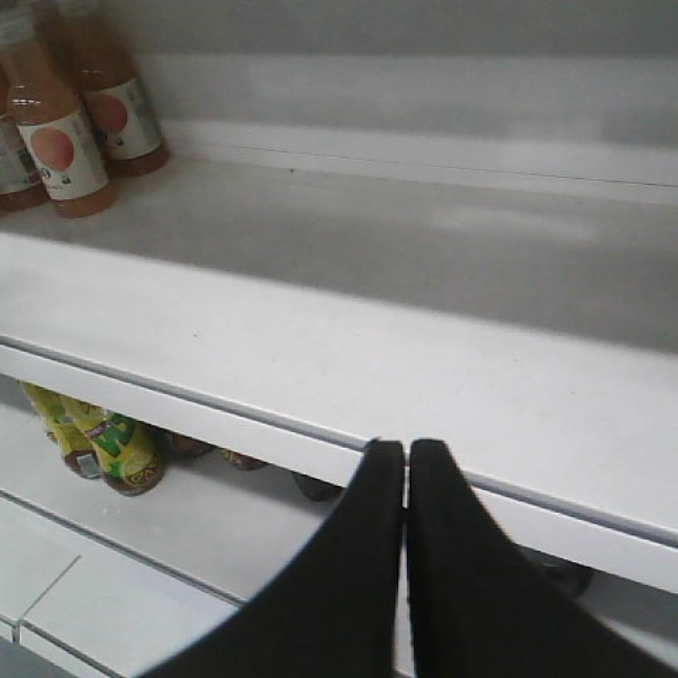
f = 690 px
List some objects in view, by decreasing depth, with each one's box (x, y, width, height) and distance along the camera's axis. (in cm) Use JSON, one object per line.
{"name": "yellow green bottle", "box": [21, 383, 79, 96], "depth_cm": 81.8}
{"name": "orange juice bottle", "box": [58, 0, 112, 177], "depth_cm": 79.3}

